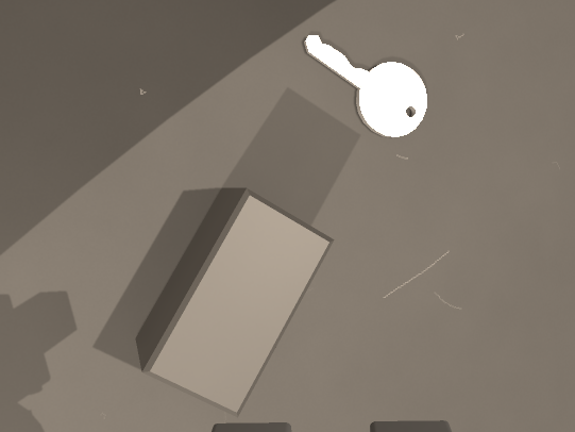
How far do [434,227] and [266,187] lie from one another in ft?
0.223

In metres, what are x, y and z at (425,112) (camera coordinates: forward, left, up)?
(0.244, -0.053, 0.039)

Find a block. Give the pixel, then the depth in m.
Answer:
[231,299], 0.182 m

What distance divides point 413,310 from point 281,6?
0.401 ft

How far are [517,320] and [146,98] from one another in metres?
0.167

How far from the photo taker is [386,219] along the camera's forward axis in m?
0.242

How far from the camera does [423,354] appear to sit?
0.816 feet

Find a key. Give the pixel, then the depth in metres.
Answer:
(377, 90), 0.235 metres

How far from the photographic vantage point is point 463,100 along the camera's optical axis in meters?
0.248

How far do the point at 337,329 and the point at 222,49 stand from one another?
0.355 ft

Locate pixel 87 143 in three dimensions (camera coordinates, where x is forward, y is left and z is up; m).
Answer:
(0.213, 0.065, 0.024)

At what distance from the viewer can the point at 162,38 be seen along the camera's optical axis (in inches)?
8.56

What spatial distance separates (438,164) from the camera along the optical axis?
247 mm

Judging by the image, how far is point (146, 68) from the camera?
21.6 cm

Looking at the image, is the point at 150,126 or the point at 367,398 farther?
the point at 367,398

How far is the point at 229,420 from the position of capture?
0.752 feet

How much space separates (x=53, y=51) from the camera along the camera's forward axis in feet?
0.685
